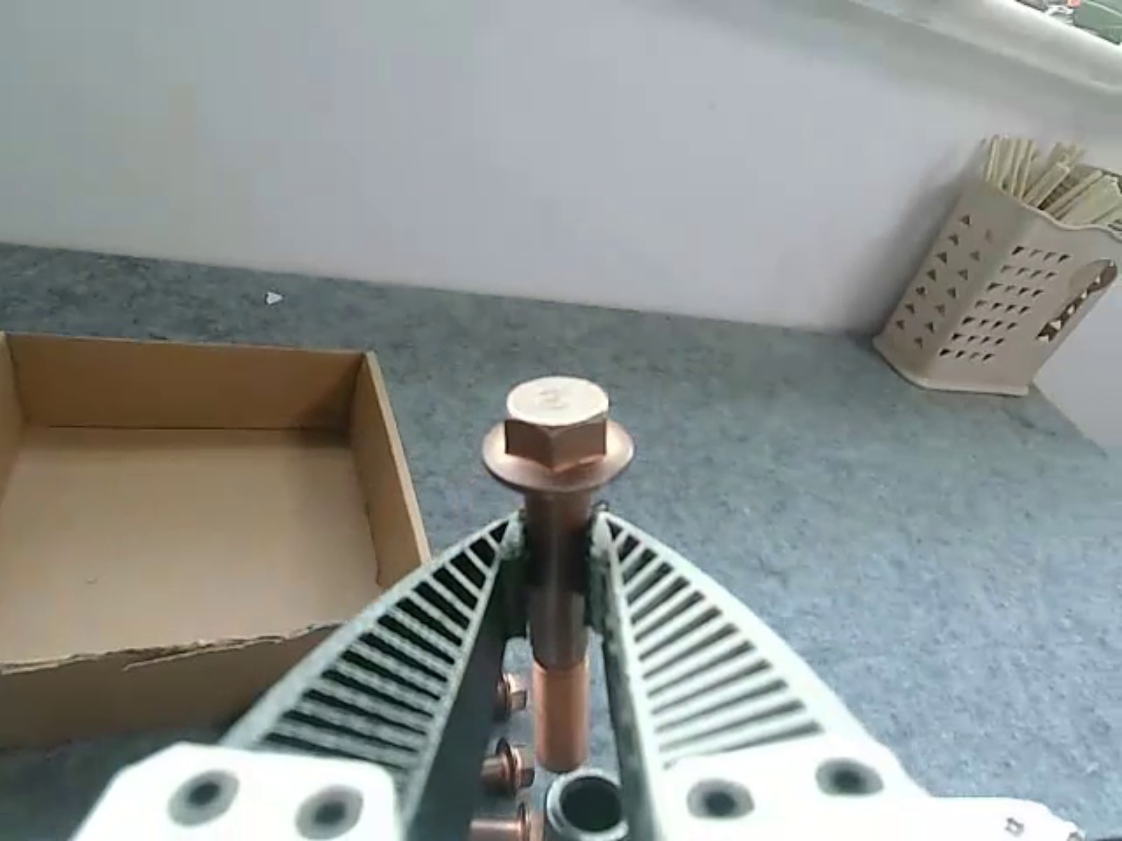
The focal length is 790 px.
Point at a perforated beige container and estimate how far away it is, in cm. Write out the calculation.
Position in the image: (1007, 281)
Edges: (945, 389), (1050, 217)
Size in pixels = √((1050 − 945)² + (389 − 217)²) = 202 px
Actual size ≈ 15.4 cm
Distance from the camera = focal length × actual size ÷ size in pixels = 790 × 15.4 ÷ 202 = 60.2 cm
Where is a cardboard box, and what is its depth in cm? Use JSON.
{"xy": [207, 503], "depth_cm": 33.6}
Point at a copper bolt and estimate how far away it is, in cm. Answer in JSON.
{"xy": [509, 770], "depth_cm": 27.5}
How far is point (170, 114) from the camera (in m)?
0.413
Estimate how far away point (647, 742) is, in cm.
8.3
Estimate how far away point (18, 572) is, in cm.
28.6
